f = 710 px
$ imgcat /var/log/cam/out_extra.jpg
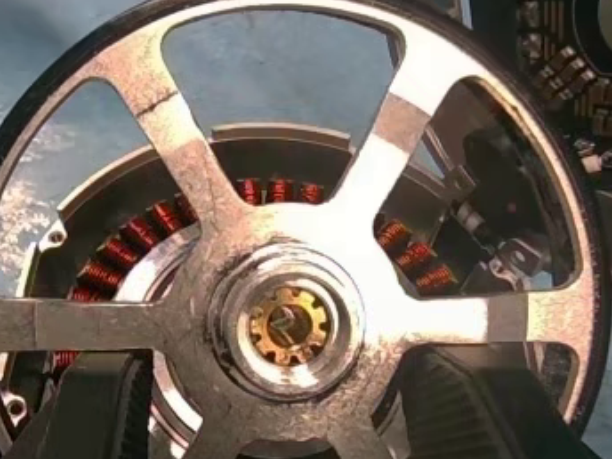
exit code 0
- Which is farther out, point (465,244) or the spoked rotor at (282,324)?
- Point (465,244) is the farther one.
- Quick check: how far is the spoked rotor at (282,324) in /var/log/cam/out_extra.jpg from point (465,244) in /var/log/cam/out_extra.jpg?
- Roughly 5.4 centimetres in a straight line.
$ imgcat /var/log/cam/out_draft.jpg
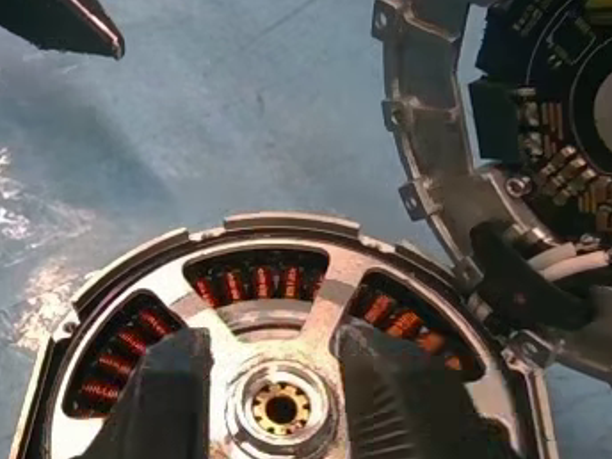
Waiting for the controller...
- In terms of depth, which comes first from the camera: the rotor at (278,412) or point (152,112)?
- The rotor at (278,412), by the look of it.
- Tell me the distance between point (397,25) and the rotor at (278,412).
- They're about 6.9 centimetres apart.
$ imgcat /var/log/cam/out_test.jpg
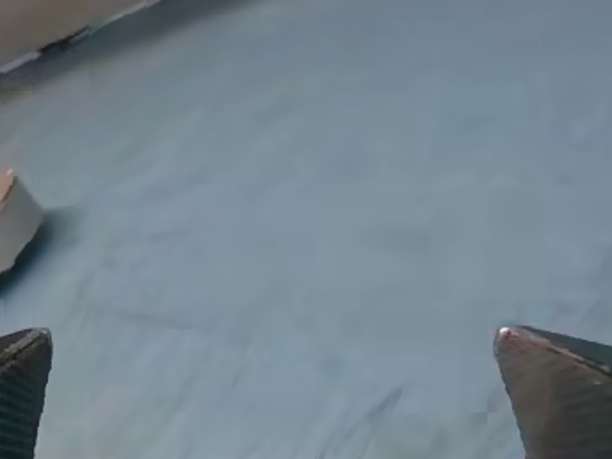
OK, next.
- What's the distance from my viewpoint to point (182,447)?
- Roughly 19.5 centimetres from the viewpoint.
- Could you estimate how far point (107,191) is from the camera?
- Approximately 36.0 centimetres.
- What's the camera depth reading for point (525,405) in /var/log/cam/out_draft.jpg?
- Its depth is about 12.7 centimetres.
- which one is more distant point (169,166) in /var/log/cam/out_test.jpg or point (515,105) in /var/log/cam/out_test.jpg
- The farther one is point (169,166) in /var/log/cam/out_test.jpg.
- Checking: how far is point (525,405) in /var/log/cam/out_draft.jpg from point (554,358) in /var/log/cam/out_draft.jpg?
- It comes to 1.0 centimetres.
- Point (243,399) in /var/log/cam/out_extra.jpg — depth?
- Estimated at 8.6 centimetres.
